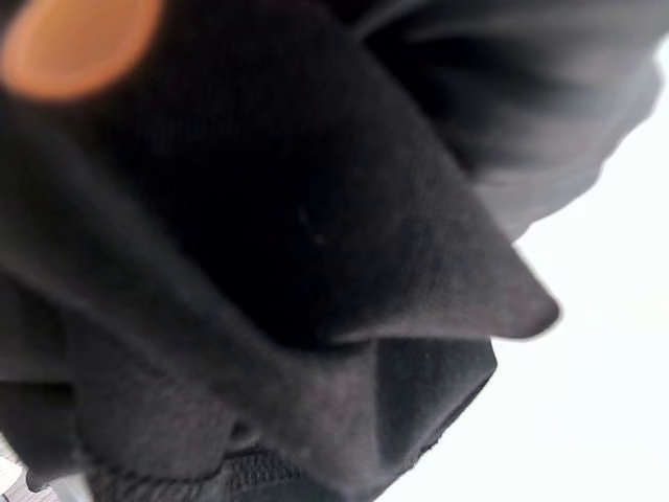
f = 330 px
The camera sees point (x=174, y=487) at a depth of 6.5 centimetres.
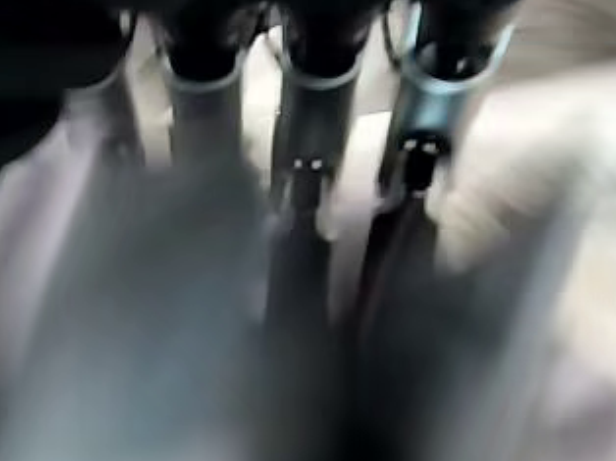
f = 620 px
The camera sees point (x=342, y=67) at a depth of 15.4 centimetres.
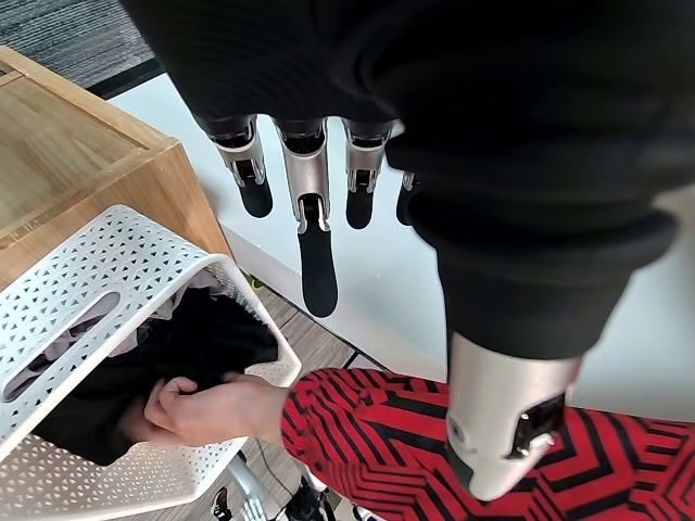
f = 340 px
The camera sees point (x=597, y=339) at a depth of 8.5 centimetres.
